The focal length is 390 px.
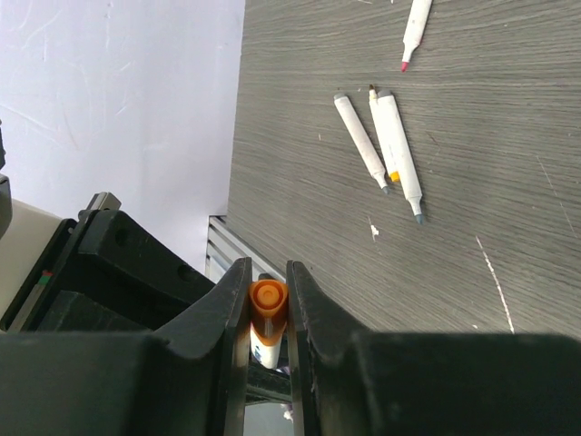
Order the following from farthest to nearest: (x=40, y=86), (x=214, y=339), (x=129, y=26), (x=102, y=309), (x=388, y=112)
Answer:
(x=129, y=26) > (x=40, y=86) > (x=388, y=112) > (x=102, y=309) > (x=214, y=339)

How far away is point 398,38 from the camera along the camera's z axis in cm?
31.8

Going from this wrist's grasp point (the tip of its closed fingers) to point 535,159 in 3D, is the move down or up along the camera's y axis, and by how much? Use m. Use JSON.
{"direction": "up", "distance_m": 0.054}

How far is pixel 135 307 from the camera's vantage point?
6.71 inches

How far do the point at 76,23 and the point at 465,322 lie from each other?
56.5 centimetres

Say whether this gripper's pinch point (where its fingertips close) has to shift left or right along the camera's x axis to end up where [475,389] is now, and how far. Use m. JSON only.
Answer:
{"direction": "right", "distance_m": 0.024}

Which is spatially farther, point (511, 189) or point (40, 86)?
point (40, 86)

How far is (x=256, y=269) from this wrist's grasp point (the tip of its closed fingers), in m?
0.405

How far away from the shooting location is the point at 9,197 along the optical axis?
12.8cm

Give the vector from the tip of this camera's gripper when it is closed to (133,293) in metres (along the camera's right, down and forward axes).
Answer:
(-0.060, 0.013, 0.021)

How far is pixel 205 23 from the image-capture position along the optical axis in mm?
583

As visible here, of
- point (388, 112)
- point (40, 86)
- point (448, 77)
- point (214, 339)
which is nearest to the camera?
point (214, 339)

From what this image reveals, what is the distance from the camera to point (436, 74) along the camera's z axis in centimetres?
29.0

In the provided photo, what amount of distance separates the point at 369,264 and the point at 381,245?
0.023 metres

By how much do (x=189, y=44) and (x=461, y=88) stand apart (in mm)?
443

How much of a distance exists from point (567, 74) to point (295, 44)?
29.4 cm

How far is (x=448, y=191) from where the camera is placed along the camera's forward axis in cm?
28.5

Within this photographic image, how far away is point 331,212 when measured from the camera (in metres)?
0.403

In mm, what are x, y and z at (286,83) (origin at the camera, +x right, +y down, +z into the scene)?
(-5, -160, 467)

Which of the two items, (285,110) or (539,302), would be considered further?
(285,110)

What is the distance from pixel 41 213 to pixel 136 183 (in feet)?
1.531

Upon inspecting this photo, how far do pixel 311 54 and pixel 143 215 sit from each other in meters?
0.368

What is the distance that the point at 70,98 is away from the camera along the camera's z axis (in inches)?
20.52

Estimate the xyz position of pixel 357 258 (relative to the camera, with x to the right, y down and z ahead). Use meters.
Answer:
(0.062, 0.038, 0.371)

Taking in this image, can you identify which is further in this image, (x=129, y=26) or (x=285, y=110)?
(x=129, y=26)

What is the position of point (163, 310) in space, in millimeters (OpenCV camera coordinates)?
(-58, 42, 177)

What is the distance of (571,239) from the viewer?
22.0cm
